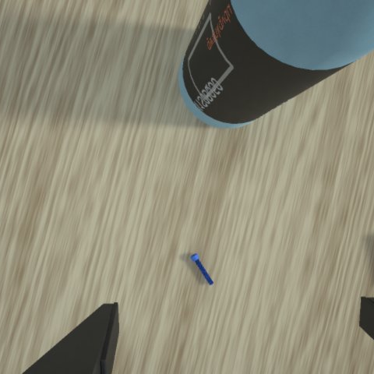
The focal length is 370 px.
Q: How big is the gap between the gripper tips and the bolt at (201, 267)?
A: 9.1 cm
